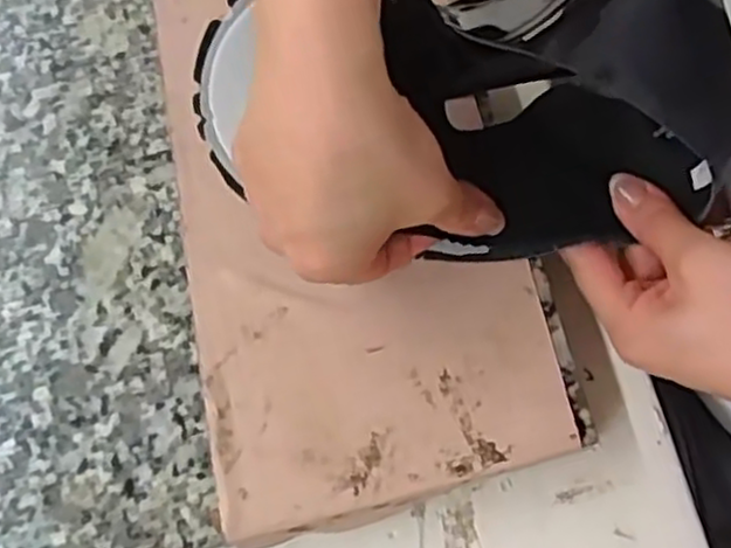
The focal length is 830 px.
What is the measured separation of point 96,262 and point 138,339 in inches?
1.64

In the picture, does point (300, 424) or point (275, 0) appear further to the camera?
point (300, 424)

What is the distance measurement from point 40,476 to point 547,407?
0.208m

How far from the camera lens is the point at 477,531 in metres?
0.360

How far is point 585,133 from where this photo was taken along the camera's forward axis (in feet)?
1.209

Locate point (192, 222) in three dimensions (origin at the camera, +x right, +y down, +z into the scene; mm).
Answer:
(-77, -24, 380)

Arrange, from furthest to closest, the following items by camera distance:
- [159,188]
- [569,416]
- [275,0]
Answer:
[159,188], [569,416], [275,0]

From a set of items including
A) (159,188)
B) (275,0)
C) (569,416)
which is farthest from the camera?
(159,188)

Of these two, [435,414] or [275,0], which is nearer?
[275,0]

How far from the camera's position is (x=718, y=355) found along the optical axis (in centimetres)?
31.6

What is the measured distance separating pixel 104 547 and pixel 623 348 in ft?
0.729

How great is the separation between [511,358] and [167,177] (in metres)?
0.178

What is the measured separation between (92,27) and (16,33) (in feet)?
0.125

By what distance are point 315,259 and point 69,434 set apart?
5.34 inches

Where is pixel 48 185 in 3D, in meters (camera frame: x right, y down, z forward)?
(-0.146, -0.043, 0.394)

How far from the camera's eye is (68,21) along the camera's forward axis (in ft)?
1.378

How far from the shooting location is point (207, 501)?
0.349 m

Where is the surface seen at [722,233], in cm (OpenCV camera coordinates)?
(14.8, -1.7, 33.3)

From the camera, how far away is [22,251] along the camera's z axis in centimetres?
38.7

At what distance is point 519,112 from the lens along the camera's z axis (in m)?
0.384

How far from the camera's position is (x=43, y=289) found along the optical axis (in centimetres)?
38.0

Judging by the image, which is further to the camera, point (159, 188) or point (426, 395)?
point (159, 188)

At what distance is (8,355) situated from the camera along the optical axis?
37.3 cm
